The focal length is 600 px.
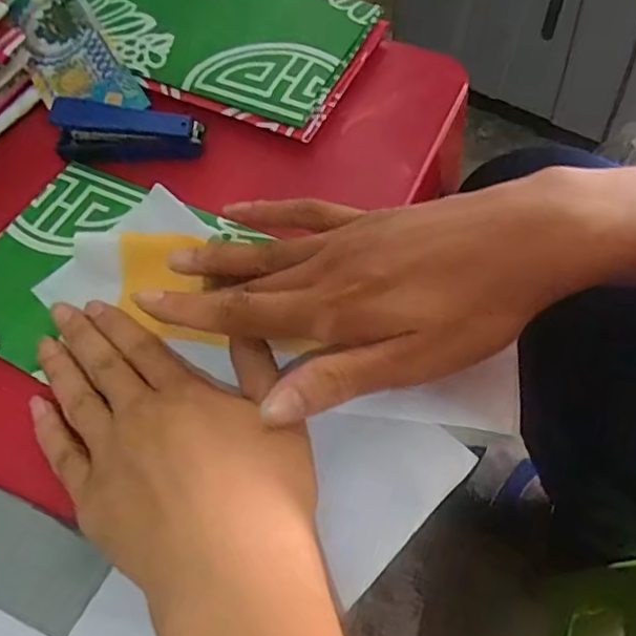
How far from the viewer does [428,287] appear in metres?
0.251

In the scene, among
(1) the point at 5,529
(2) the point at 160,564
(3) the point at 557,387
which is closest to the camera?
(2) the point at 160,564

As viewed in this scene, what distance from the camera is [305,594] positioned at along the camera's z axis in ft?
0.675

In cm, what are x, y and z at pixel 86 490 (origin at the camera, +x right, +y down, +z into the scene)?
(-9.6, 7.1, 25.3)

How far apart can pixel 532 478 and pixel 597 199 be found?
50.1 centimetres

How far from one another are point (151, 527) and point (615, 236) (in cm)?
21.0

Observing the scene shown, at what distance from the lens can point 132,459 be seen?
243 millimetres

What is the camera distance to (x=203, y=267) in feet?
1.017

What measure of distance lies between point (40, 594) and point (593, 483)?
0.581m

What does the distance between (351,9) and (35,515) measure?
370 mm

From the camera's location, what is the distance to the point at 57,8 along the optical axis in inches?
16.89

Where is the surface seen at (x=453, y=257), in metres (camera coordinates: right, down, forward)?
(0.057, -0.025, 0.251)

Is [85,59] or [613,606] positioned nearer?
[85,59]

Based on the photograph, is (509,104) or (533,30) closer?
(533,30)

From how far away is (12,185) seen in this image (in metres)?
0.411

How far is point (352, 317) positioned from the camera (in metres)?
0.259

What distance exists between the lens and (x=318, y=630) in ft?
0.660

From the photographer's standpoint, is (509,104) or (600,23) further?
(509,104)

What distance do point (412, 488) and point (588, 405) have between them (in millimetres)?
454

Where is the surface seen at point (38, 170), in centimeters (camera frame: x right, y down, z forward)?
(-19.7, -10.4, 42.1)

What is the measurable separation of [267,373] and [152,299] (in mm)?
64

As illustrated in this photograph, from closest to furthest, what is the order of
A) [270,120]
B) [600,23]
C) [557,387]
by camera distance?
[270,120] < [557,387] < [600,23]

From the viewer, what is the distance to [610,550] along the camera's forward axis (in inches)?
25.89
